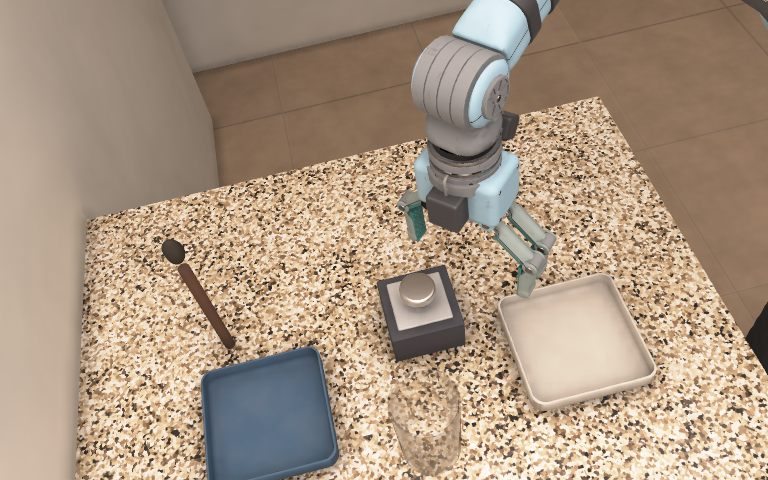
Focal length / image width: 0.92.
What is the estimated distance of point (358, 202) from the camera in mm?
1049

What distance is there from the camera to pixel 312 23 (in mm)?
2642

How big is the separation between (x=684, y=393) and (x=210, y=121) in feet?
6.581

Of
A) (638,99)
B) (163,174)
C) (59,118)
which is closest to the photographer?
(59,118)

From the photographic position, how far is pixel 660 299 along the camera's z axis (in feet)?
2.951

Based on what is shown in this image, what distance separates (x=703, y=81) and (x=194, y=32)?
177.4cm

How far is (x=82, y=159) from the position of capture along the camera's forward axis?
3.726 ft

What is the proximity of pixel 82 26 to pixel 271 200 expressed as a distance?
56.0cm

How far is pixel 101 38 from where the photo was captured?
1408 millimetres

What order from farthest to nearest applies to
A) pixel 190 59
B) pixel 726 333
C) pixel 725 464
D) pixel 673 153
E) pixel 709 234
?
1. pixel 190 59
2. pixel 673 153
3. pixel 709 234
4. pixel 726 333
5. pixel 725 464

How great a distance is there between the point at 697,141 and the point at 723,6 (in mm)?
696

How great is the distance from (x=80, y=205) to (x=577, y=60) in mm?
1915

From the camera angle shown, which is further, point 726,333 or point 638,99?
point 638,99

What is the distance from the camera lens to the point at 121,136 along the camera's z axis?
4.525 feet

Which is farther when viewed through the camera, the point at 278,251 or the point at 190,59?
the point at 190,59

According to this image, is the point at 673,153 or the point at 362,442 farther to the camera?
the point at 673,153

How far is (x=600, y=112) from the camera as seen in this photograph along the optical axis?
1100mm

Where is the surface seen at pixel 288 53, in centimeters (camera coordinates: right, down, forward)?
(-36.3, -71.0, 270.5)

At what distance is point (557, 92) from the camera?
242.1 centimetres

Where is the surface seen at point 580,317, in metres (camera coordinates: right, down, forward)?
(0.247, 0.097, 0.894)

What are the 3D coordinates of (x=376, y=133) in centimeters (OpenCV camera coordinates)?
(-2.5, -36.0, 240.3)

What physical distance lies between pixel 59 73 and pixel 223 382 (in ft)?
1.935

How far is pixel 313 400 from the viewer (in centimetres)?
86.8
